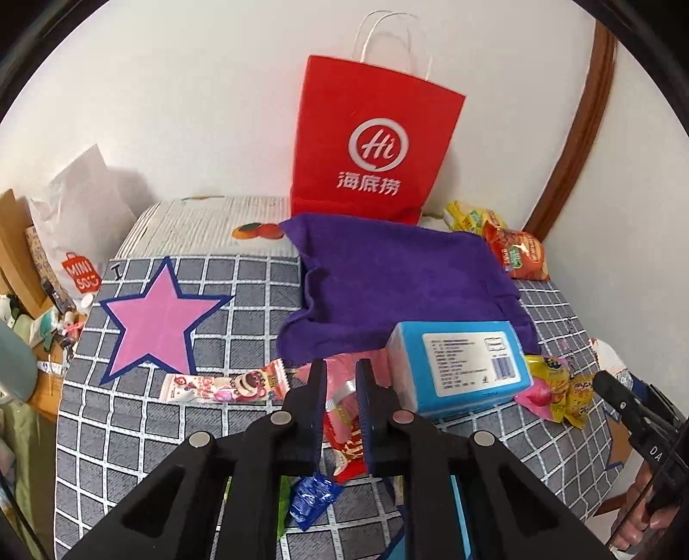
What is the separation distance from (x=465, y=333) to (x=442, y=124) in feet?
0.950

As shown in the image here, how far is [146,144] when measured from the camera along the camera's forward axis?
0.323 meters

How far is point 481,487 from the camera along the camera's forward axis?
4.6 cm

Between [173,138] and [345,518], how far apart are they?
577 millimetres

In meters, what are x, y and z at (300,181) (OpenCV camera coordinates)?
(-0.057, -0.171, 0.356)

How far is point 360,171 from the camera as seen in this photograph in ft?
1.154

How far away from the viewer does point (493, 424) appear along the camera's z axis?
241 millimetres

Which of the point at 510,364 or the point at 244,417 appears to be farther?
the point at 510,364

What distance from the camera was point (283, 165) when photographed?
430 mm

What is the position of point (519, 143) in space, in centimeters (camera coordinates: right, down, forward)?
(42.6, -36.7, 43.5)

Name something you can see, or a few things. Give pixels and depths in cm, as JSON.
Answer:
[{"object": "grey checked bed cover", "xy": [240, 301], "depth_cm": 29.3}, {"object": "blue box", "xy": [460, 366], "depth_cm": 22.1}, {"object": "long pink candy packet", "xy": [223, 384], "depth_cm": 21.0}, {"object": "pink star", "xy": [156, 318], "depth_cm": 25.2}, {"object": "red paper bag", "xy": [373, 147], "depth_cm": 32.1}, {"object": "purple towel", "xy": [400, 280], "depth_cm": 36.4}]

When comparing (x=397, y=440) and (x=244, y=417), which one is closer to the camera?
(x=397, y=440)

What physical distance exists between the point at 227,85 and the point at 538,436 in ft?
2.226

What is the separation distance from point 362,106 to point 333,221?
176 mm

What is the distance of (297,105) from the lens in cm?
34.8

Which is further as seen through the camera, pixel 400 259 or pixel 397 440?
pixel 400 259

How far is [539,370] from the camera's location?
0.260 m

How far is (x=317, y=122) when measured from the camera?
0.286 meters
